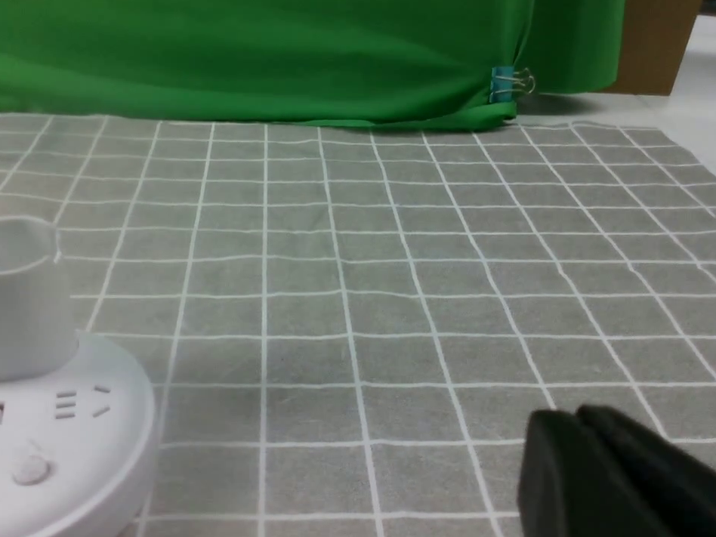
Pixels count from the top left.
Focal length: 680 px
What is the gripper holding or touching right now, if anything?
Nothing that can be seen

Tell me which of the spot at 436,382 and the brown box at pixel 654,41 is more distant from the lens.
the brown box at pixel 654,41

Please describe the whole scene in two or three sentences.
A grey surface marked with a grid of white lines fills most of the view, with a green cloth hanging along the back and a clip fastened to it. On the left is part of a white rounded object with a cylindrical top, and a dark blurry shape sits in the lower right corner. Part of something brown shows at the upper right.

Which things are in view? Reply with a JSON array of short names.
["grey surface with white grid lines", "green cloth", "clip", "white rounded object with a cylindrical top", "brown object", "dark blurry shape"]

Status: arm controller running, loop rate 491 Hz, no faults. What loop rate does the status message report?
491 Hz

